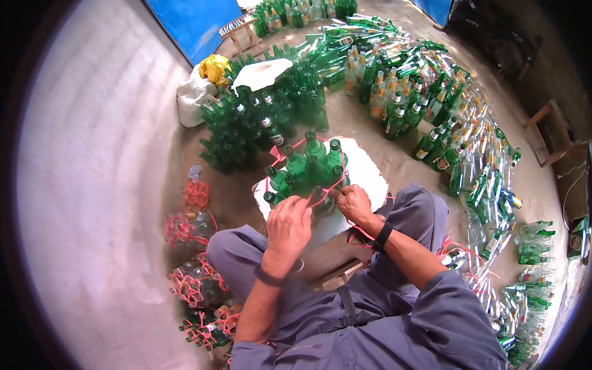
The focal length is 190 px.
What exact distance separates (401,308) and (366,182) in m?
0.443

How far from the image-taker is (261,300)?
320 millimetres

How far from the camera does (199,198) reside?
3.380 feet

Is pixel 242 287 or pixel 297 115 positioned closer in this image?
pixel 242 287

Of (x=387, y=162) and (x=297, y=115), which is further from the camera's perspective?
(x=297, y=115)

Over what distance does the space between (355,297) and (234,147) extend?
0.777m

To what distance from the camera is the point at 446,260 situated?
61.6 centimetres

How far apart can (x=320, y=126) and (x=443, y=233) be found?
0.776 m

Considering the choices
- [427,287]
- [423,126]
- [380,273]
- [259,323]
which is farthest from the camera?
[423,126]

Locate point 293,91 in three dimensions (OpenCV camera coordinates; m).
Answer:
(-0.020, -0.471, 0.881)

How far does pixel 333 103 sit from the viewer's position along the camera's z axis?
102.4 centimetres

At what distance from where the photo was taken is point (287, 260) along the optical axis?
13.36 inches

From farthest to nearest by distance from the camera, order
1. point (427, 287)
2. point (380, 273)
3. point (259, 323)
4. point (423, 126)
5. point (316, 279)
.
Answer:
point (423, 126)
point (316, 279)
point (380, 273)
point (259, 323)
point (427, 287)

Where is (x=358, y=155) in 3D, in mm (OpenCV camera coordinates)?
(233, -113, 685)

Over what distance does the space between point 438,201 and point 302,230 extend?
305mm

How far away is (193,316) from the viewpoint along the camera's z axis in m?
0.744

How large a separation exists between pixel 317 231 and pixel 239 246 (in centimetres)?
30.2

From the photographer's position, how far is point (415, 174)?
2.682 feet

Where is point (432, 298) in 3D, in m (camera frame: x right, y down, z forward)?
(0.240, 0.206, 0.231)

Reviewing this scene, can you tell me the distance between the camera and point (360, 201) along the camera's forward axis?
42.2cm

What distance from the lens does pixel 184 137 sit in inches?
46.08

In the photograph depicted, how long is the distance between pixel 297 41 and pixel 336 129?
98.4 centimetres

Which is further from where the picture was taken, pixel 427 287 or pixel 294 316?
pixel 294 316
